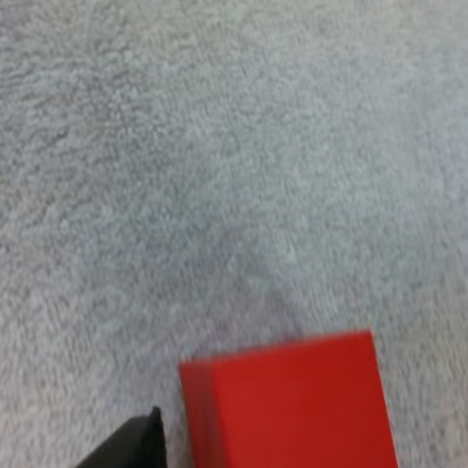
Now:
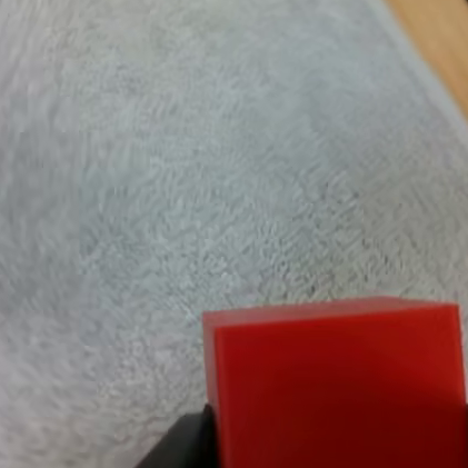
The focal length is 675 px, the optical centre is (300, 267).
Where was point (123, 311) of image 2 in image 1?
[238, 226]
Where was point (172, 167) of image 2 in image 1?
[332, 113]
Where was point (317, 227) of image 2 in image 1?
[445, 225]
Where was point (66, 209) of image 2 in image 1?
[223, 110]
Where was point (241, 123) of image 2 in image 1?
[409, 100]
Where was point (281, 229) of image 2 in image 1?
[410, 212]
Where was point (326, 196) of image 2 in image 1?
[463, 199]
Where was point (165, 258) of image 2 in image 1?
[294, 193]
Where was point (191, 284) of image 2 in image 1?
[309, 227]
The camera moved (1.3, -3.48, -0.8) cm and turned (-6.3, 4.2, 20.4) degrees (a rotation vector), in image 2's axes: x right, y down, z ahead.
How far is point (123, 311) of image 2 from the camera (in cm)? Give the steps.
Same point in image 1: (238, 226)
Lens distortion: small
Without the rotation = (238, 226) rotated by (6.3, -4.2, -20.4) degrees = (164, 185)
Parallax in y = 185 - 311 = -126 px
Pixels from centre = 185 - 267 = -82 px
Depth = (focal length * move down - pixels from centre * move ahead) / parallax = (675 * (-3.48) - (-82) * (-0.8)) / (-126) = (-2349 - 65.6) / (-126) = -2414.6 / (-126) = 19.2 cm
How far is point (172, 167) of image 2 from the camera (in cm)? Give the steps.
Same point in image 1: (332, 113)
Lens distortion: small
Without the rotation = (332, 113) rotated by (6.3, -4.2, -20.4) degrees = (213, 41)
Parallax in y = 41 - 167 = -126 px
Pixels from centre = 41 - 267 = -226 px
Depth = (focal length * move down - pixels from centre * move ahead) / parallax = (675 * (-3.48) - (-226) * (-0.8)) / (-126) = (-2349 - 180.8) / (-126) = -2529.8 / (-126) = 20.1 cm
